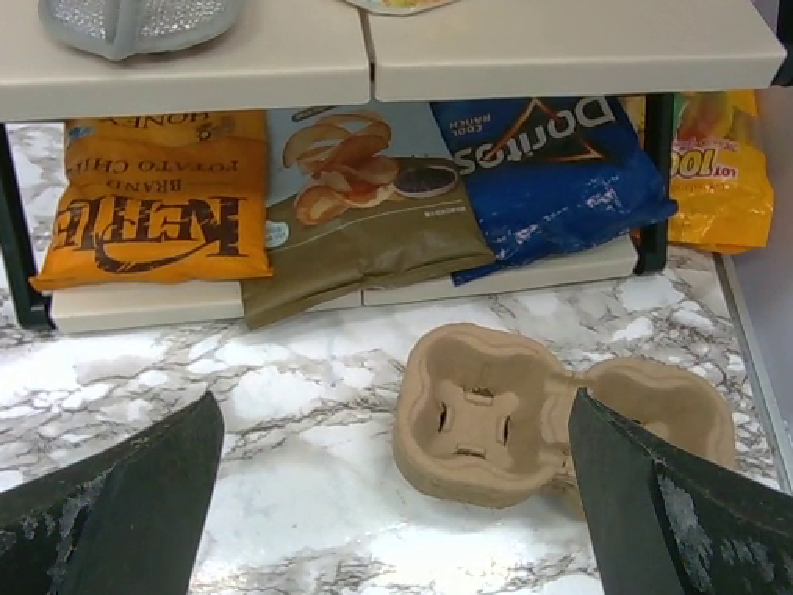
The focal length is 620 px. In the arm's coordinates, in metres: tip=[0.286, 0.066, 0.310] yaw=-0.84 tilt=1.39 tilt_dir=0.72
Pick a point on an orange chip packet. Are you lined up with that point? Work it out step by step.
Orange chip packet: pixel (161, 204)
Where the gripper would land if lowered vertically: (374, 585)
Offset right in the image ≈ -0.167 m
Offset up in the image ≈ 0.253 m
Image right, in the arm's axes = (cos(yaw), sin(yaw)) = (cos(-0.84), sin(-0.84)) = (0.667, -0.745)
Image up, in the arm's axes = (-sin(yaw), cos(yaw)) = (0.745, 0.667)
Move = offset right × image right + offset up × image up = -0.167 × (0.667, -0.745) + 0.253 × (0.745, 0.667) = (0.077, 0.293) m
New position = tip + move = (0.286, 0.066) + (0.077, 0.293) = (0.363, 0.359) m
Distance to move = √(0.077² + 0.293²) = 0.303 m
Lined up (within 0.02 m)? 0.303 ≥ 0.02, so no
